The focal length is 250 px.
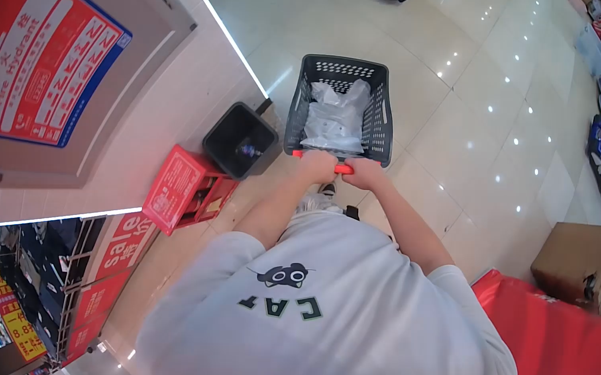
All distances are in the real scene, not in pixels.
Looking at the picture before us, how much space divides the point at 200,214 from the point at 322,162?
2.902ft

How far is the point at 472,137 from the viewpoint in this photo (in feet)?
4.48

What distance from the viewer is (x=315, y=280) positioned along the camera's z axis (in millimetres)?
237

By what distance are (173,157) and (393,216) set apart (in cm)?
89.4

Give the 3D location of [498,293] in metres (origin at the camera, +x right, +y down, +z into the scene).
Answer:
(1.269, 0.718, 1.087)

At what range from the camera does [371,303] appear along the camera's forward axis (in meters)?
0.22

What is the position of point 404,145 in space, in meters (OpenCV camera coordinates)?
(0.703, -0.277, 1.537)

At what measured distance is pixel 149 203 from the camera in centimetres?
96.1

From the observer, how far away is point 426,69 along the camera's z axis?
140.9 cm

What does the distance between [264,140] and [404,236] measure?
1110 mm

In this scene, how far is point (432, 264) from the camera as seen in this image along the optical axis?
362 mm

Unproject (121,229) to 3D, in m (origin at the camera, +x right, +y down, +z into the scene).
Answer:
(-0.886, 0.218, 0.962)

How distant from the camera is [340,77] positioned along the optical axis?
3.650 ft

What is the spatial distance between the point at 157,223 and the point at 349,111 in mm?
1105

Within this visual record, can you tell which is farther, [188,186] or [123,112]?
[188,186]

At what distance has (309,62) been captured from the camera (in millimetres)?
993

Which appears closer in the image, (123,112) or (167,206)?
(123,112)

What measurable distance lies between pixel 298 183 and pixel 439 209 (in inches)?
50.86

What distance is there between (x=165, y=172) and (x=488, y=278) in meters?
2.02

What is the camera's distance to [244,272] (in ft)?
0.82
